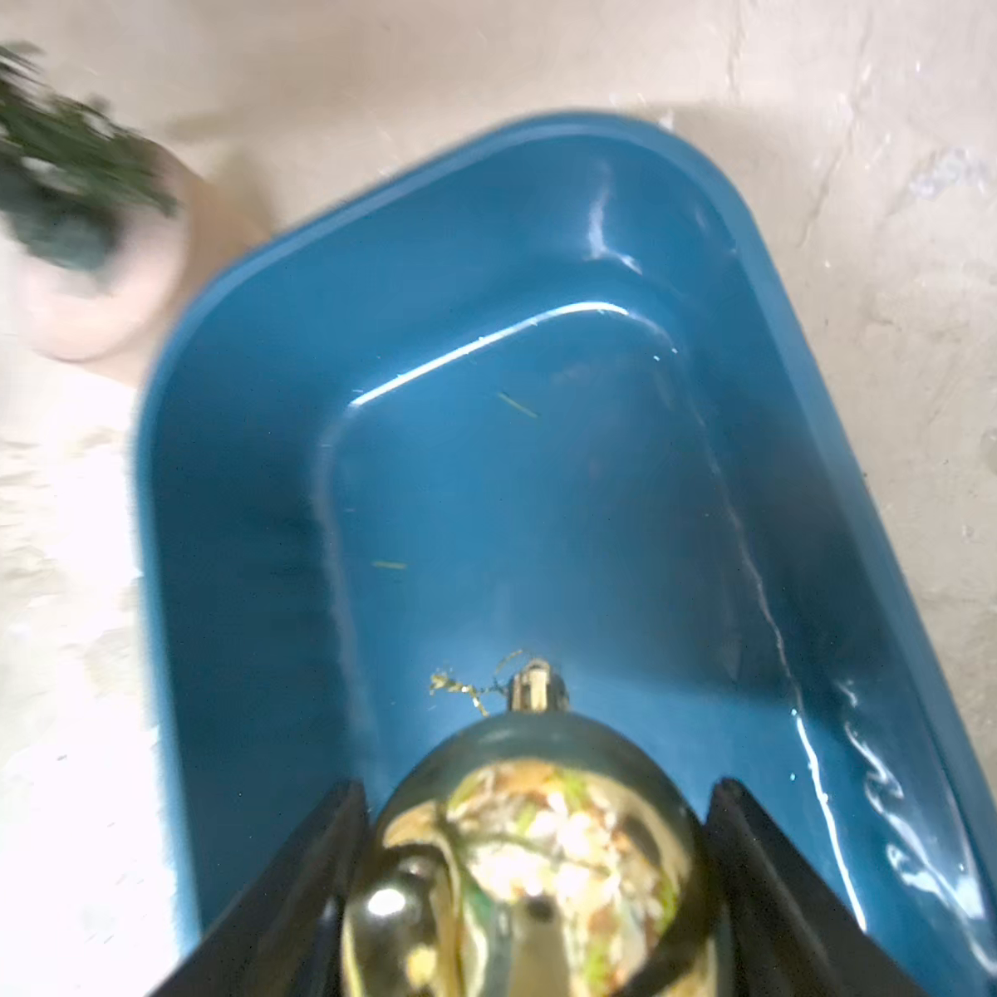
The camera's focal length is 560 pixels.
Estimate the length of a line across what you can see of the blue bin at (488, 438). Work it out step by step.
True size ~ 16.5 cm
Edge pixels: (171, 800), (879, 523)
Apparent size = sqrt((879 - 171)**2 + (800 - 523)**2) = 760 px
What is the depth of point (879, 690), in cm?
11.6
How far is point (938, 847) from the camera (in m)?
0.105
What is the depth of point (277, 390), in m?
0.180
